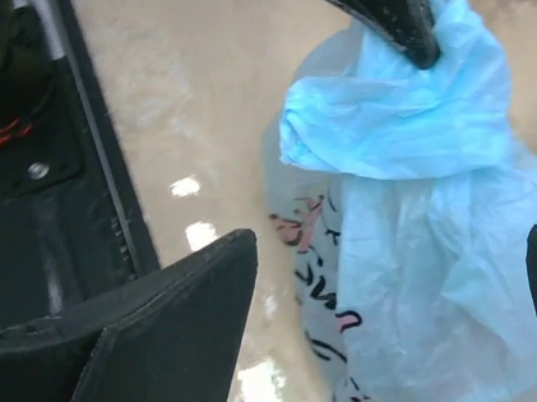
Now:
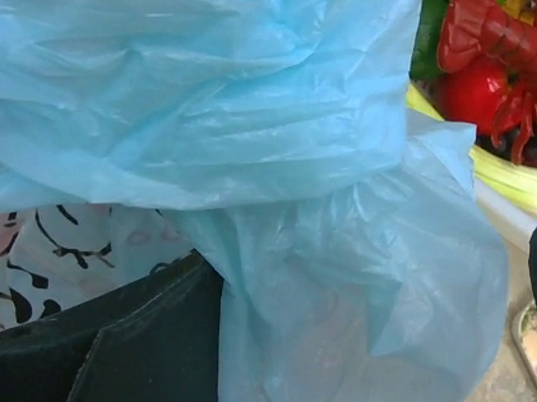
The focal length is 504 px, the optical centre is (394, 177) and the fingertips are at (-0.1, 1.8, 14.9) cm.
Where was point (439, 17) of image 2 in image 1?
out of view
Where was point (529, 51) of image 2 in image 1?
out of view
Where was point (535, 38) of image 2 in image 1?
out of view
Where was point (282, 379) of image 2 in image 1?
[409, 309]
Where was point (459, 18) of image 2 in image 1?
out of view
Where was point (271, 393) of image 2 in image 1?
[397, 315]
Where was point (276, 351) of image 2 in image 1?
[405, 285]
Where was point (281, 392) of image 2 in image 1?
[404, 317]
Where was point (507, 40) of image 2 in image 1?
out of view
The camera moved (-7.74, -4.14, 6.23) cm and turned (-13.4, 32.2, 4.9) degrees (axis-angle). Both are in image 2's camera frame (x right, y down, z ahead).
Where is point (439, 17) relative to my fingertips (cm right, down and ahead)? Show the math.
Same point in image 1: out of view, so can't triangulate
Depth by eye ≈ 37.6 cm
Right of the camera = (x - centre x) · depth / focal length = (439 - 394) · 37.6 / 504 = 3.4 cm
Down from the camera = (y - centre y) · depth / focal length = (17 - 177) · 37.6 / 504 = -11.9 cm
Offset = (right, down, depth) - fingertips = (3.4, -11.9, 37.6) - (-0.1, 1.8, 14.9) = (3.5, -13.7, 22.7) cm
Would the fingertips close on that exact spot? no
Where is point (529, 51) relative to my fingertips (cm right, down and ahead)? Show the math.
Same point in image 1: out of view, so can't triangulate
Depth by eye ≈ 36.2 cm
Right of the camera = (x - centre x) · depth / focal length = (529 - 394) · 36.2 / 504 = 9.7 cm
Down from the camera = (y - centre y) · depth / focal length = (51 - 177) · 36.2 / 504 = -9.1 cm
Offset = (right, down, depth) - fingertips = (9.7, -9.1, 36.2) - (-0.1, 1.8, 14.9) = (9.8, -10.9, 21.3) cm
Would the fingertips close on that exact spot? no
